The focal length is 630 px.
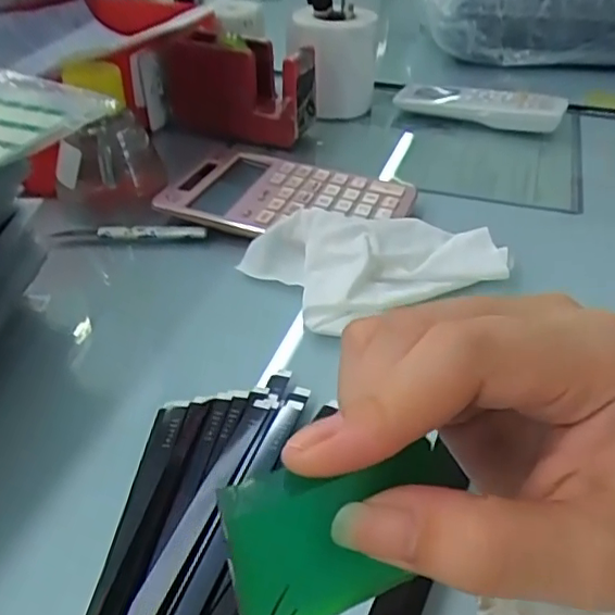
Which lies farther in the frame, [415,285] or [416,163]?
[416,163]

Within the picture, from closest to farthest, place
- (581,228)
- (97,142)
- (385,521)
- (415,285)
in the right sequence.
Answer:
1. (385,521)
2. (415,285)
3. (97,142)
4. (581,228)

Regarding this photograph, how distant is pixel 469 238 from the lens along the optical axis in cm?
41.5

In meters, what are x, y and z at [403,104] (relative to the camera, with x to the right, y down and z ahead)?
(0.097, -0.204, 0.637)

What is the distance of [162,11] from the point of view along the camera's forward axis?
2.346 feet

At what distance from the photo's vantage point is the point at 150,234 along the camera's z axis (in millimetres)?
451

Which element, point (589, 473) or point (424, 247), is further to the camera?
point (424, 247)

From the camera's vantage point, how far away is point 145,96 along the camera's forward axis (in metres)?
0.585

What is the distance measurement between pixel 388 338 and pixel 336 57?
52.7 cm

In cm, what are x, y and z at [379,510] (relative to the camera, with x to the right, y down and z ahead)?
(1.6, 4.4, 13.8)

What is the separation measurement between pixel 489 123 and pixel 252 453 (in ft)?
1.452

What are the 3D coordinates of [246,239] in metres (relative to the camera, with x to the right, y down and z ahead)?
(-0.044, -0.048, 0.450)

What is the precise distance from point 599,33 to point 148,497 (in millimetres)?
710

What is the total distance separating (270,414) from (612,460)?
18.7 centimetres

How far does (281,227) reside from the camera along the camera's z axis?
1.423 feet

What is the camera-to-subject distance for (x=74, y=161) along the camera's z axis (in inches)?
17.86

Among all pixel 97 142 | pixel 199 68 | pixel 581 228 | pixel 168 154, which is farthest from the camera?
pixel 581 228

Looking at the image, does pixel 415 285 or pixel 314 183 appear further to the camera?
pixel 314 183

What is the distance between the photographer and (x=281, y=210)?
45.8 cm

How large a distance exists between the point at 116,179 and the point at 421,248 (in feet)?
0.789

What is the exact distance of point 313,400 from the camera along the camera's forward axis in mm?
330

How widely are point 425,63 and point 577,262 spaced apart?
33.1 cm

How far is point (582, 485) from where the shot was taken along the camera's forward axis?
0.492 ft
